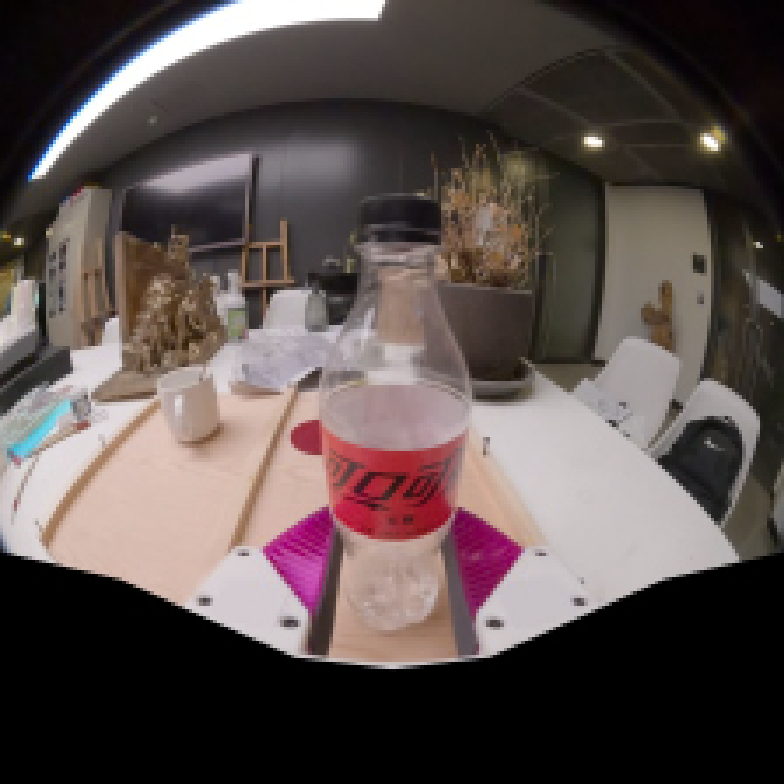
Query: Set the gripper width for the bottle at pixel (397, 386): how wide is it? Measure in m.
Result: My estimate is 0.047 meters.
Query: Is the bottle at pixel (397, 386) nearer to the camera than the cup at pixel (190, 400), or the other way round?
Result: It looks like the bottle is nearer.
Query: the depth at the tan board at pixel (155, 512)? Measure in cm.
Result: Roughly 22.8 centimeters from the viewpoint.
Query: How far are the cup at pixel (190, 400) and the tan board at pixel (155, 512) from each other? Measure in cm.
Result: It comes to 15.5 centimeters.
